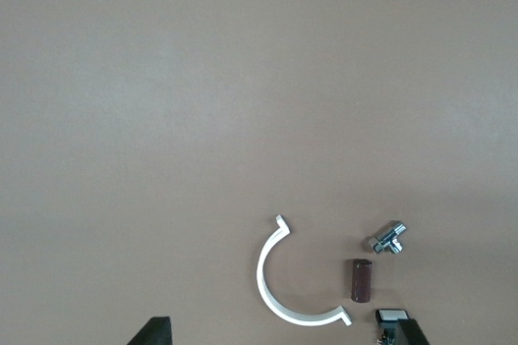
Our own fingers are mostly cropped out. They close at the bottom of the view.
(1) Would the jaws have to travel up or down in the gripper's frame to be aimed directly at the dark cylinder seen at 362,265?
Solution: In the end effector's frame, the vertical direction toward the dark cylinder seen at 362,265 is down.
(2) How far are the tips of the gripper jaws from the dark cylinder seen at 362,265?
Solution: Around 0.420 metres to the dark cylinder seen at 362,265.
